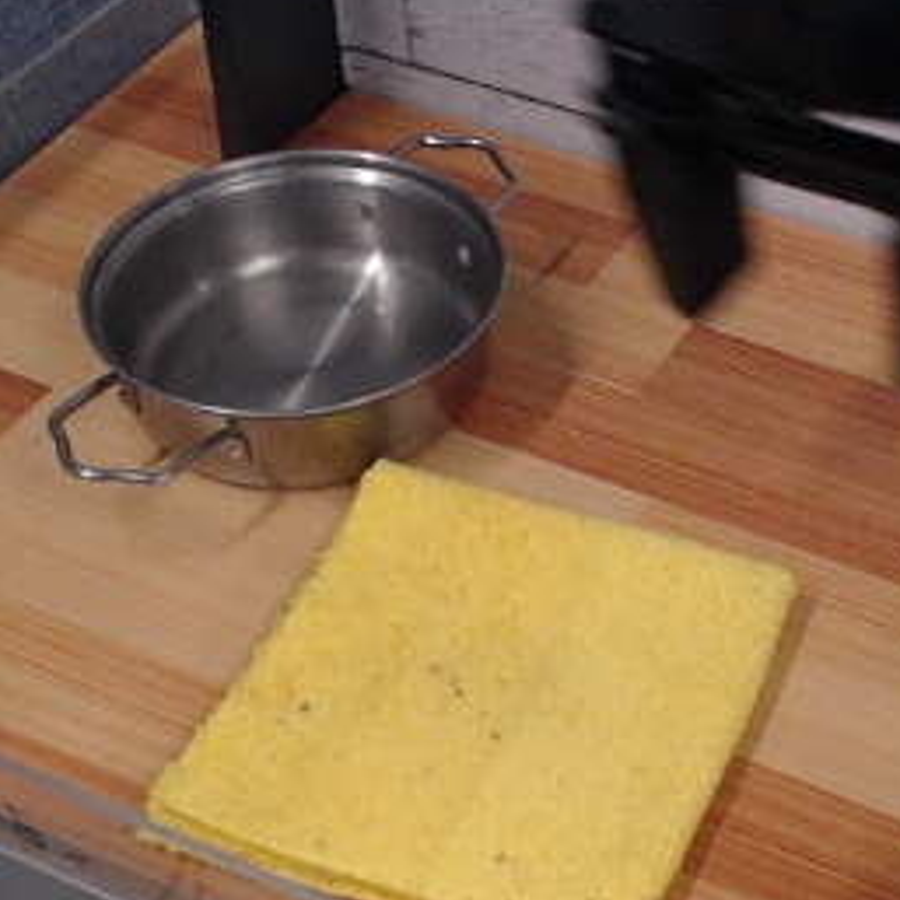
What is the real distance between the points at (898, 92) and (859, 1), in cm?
1.8
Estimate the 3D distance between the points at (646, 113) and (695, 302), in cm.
4.9
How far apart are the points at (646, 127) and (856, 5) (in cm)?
5.6
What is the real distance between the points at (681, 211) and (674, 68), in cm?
3.0
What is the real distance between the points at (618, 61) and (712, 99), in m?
0.022
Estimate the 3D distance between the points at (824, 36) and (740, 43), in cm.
2.0
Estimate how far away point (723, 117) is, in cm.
43.6
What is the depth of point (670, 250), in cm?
45.6
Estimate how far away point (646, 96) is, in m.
0.437
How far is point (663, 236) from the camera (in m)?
0.454
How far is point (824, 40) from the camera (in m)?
0.397
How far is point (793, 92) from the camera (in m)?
0.408
